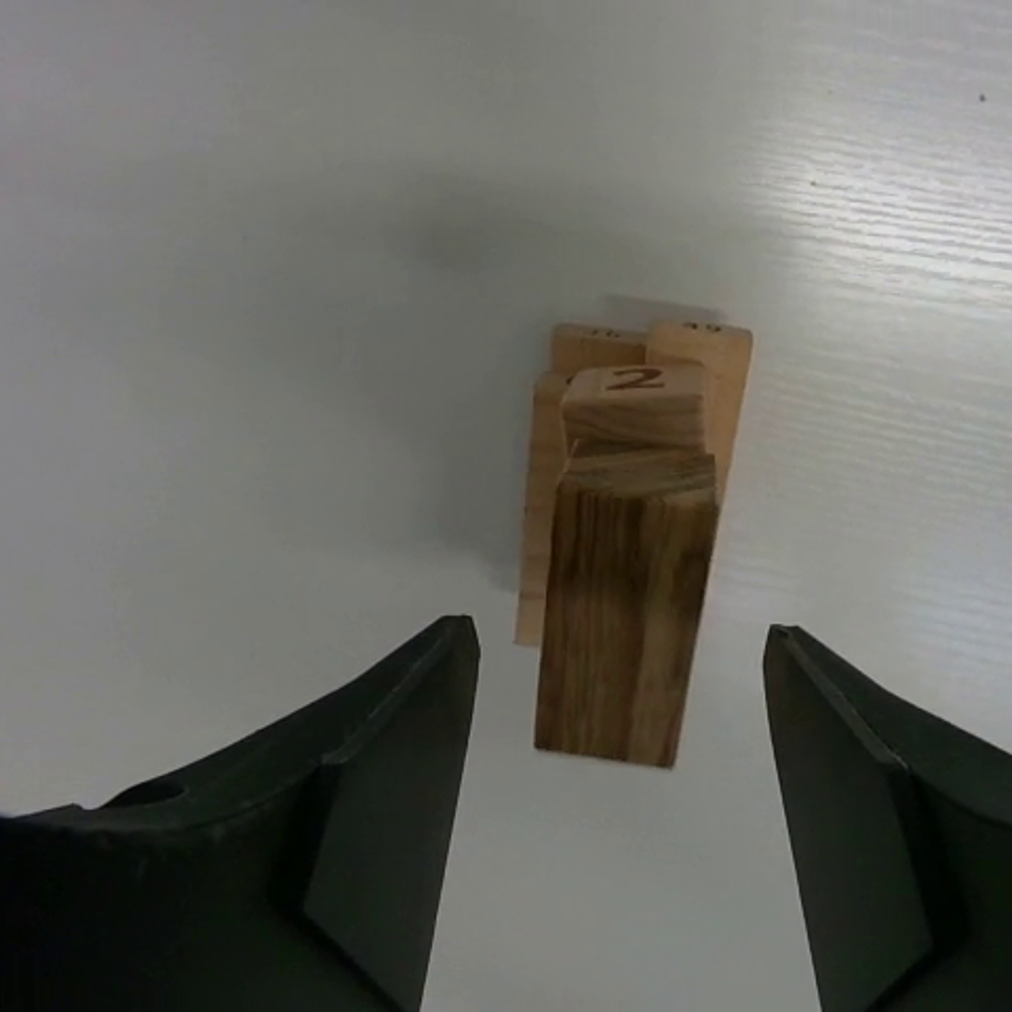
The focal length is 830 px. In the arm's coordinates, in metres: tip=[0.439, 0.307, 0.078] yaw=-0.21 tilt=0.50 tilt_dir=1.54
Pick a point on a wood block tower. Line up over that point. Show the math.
Wood block tower: pixel (618, 570)
Going straight down, the gripper lands at: (617, 616)
Gap right in the image ~ 0.000 m
Gap up in the image ~ 0.009 m
Image right, in the arm's axes = (cos(yaw), sin(yaw)) = (cos(-0.21), sin(-0.21)) = (0.978, -0.208)
Image up, in the arm's axes = (-sin(yaw), cos(yaw)) = (0.208, 0.978)
Move = gap right * image right + gap up * image up = 0.000 * (0.978, -0.208) + 0.009 * (0.208, 0.978) = (0.002, 0.009) m
New position = tip + move = (0.439, 0.307) + (0.002, 0.009) = (0.441, 0.316) m
Length of the move = sqrt(0.002**2 + 0.009**2) = 0.009 m
Lined up before the move (within 0.02 m)? 0.009 < 0.02, so yes
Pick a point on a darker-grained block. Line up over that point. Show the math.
Darker-grained block: pixel (620, 654)
Going straight down, the gripper lands at: (617, 616)
Gap right in the image ~ 0.001 m
Gap up in the image ~ -0.008 m
Image right, in the arm's axes = (cos(yaw), sin(yaw)) = (cos(-0.21), sin(-0.21)) = (0.978, -0.208)
Image up, in the arm's axes = (-sin(yaw), cos(yaw)) = (0.208, 0.978)
Move = gap right * image right + gap up * image up = 0.001 * (0.978, -0.208) + (-0.008) * (0.208, 0.978) = (-0.001, -0.008) m
New position = tip + move = (0.439, 0.307) + (-0.001, -0.008) = (0.438, 0.299) m
Length of the move = sqrt((-0.001)**2 + (-0.008)**2) = 0.008 m
Lined up before the move (within 0.02 m)? 0.008 < 0.02, so yes
